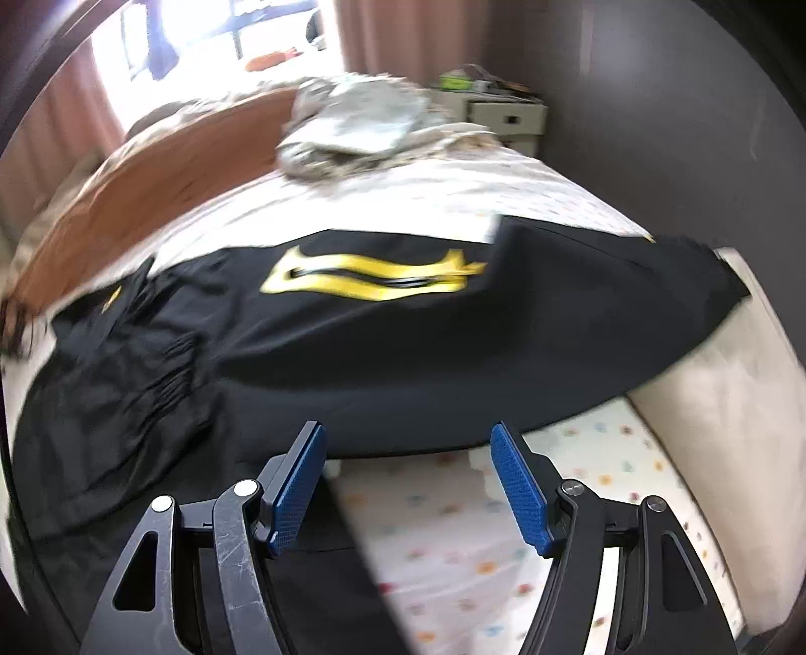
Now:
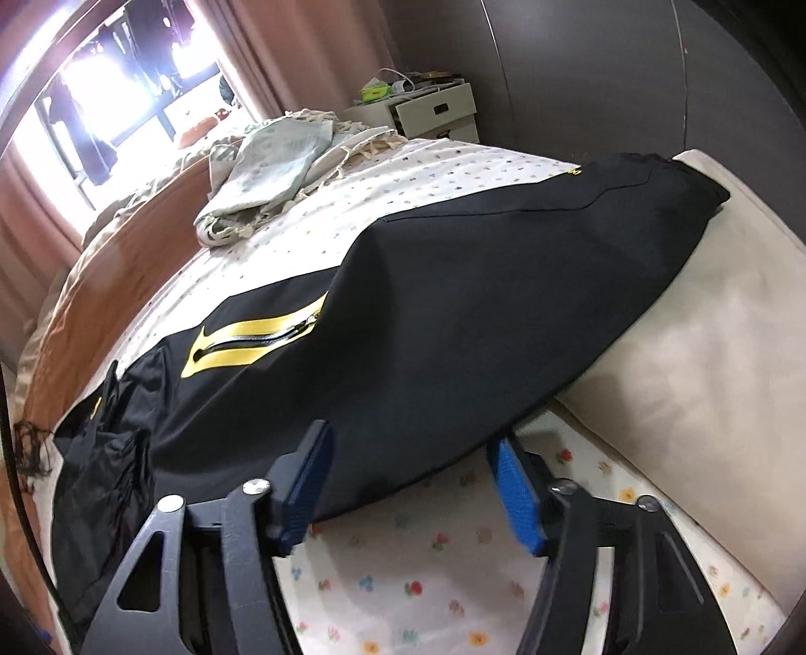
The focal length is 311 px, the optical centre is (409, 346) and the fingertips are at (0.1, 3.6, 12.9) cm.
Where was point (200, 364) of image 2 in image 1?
[297, 283]
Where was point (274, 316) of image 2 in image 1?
[394, 262]
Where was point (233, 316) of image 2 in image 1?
[344, 248]
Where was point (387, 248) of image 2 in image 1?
[534, 247]
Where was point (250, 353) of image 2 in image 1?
[369, 289]
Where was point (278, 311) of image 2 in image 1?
[397, 259]
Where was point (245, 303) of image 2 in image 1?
[358, 240]
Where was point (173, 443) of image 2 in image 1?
[261, 355]
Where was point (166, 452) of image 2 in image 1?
[245, 362]
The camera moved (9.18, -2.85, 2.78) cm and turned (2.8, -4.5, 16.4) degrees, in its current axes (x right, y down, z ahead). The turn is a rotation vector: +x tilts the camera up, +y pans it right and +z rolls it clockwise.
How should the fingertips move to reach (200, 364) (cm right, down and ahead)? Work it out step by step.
Match in image 1: (297, 283)
Lens distortion: too large to triangulate
Estimated depth ≈ 20.9 cm
Right of the camera ≈ -16.8 cm
Down from the camera ≈ 1.4 cm
Offset = (right, down, depth) − fingertips = (-16.8, 1.4, 20.9) − (0.1, 3.6, 12.9) = (-16.9, -2.2, 8.0) cm
Would closing now pinch that exact spot? no
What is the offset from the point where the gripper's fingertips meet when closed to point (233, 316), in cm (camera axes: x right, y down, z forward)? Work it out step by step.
Match in image 1: (344, 248)
Lens distortion: too large to triangulate
Estimated depth ≈ 23.1 cm
Right of the camera ≈ -14.8 cm
Down from the camera ≈ -2.6 cm
Offset = (right, down, depth) − fingertips = (-14.8, -2.6, 23.1) − (0.1, 3.6, 12.9) = (-14.9, -6.2, 10.2) cm
Would closing now pinch that exact spot? no
